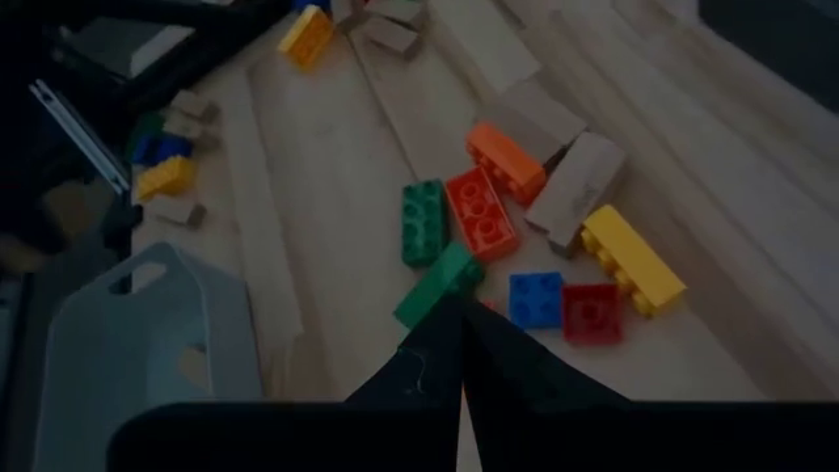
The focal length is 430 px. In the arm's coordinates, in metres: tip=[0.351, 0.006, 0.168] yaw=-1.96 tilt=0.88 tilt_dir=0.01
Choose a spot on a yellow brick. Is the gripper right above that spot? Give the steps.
Yellow brick: pixel (631, 261)
Going straight down, the gripper lands at: (565, 380)
Error right in the picture ≈ 0.048 m
Error up in the picture ≈ 0.060 m
Picture right, in the arm's axes = (cos(yaw), sin(yaw)) = (cos(-1.96), sin(-1.96)) = (-0.379, -0.925)
Picture up, in the arm's axes = (-sin(yaw), cos(yaw)) = (0.925, -0.379)
Move = error right × picture right + error up × picture up = 0.048 × (-0.379, -0.925) + 0.060 × (0.925, -0.379) = (0.037, -0.067) m
Goal = tip + move = (0.351, 0.006) + (0.037, -0.067) = (0.388, -0.061) m
Distance to move = √(0.037² + (-0.067)²) = 0.077 m
Lined up (within 0.02 m)? 0.077 ≥ 0.02, so no
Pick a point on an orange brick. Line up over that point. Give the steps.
Orange brick: pixel (496, 152)
Going straight down, the gripper lands at: (565, 380)
Error right in the picture ≈ -0.024 m
Error up in the picture ≈ 0.153 m
Picture right, in the arm's axes = (cos(yaw), sin(yaw)) = (cos(-1.96), sin(-1.96)) = (-0.379, -0.925)
Picture up, in the arm's axes = (-sin(yaw), cos(yaw)) = (0.925, -0.379)
Move = error right × picture right + error up × picture up = -0.024 × (-0.379, -0.925) + 0.153 × (0.925, -0.379) = (0.151, -0.036) m
Goal = tip + move = (0.351, 0.006) + (0.151, -0.036) = (0.502, -0.030) m
Distance to move = √(0.151² + (-0.036)²) = 0.155 m
Lined up to begin with (within 0.02 m)? 0.155 ≥ 0.02, so no
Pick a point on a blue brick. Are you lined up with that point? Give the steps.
Blue brick: pixel (534, 287)
Going straight down, the gripper lands at: (565, 380)
Error right in the picture ≈ -0.009 m
Error up in the picture ≈ 0.055 m
Picture right, in the arm's axes = (cos(yaw), sin(yaw)) = (cos(-1.96), sin(-1.96)) = (-0.379, -0.925)
Picture up, in the arm's axes = (-sin(yaw), cos(yaw)) = (0.925, -0.379)
Move = error right × picture right + error up × picture up = -0.009 × (-0.379, -0.925) + 0.055 × (0.925, -0.379) = (0.054, -0.013) m
Goal = tip + move = (0.351, 0.006) + (0.054, -0.013) = (0.405, -0.007) m
Distance to move = √(0.054² + (-0.013)²) = 0.056 m
Lined up (within 0.02 m)? 0.056 ≥ 0.02, so no
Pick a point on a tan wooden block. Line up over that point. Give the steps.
Tan wooden block: pixel (578, 190)
Going straight down, the gripper lands at: (565, 380)
Error right in the picture ≈ 0.026 m
Error up in the picture ≈ 0.116 m
Picture right, in the arm's axes = (cos(yaw), sin(yaw)) = (cos(-1.96), sin(-1.96)) = (-0.379, -0.925)
Picture up, in the arm's axes = (-sin(yaw), cos(yaw)) = (0.925, -0.379)
Move = error right × picture right + error up × picture up = 0.026 × (-0.379, -0.925) + 0.116 × (0.925, -0.379) = (0.097, -0.068) m
Goal = tip + move = (0.351, 0.006) + (0.097, -0.068) = (0.448, -0.062) m
Distance to move = √(0.097² + (-0.068)²) = 0.118 m
Lined up to begin with (within 0.02 m)? 0.118 ≥ 0.02, so no
